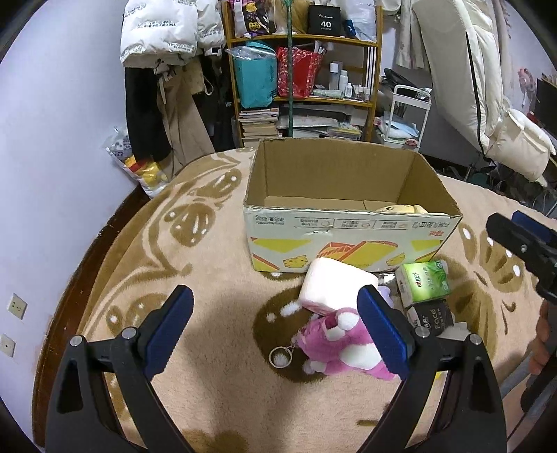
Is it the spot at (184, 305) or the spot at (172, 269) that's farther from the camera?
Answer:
the spot at (172, 269)
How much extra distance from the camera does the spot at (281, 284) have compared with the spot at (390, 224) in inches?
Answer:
2.6 inches
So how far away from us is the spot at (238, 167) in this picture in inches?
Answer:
18.1 inches
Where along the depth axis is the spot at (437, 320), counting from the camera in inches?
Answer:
7.3 inches
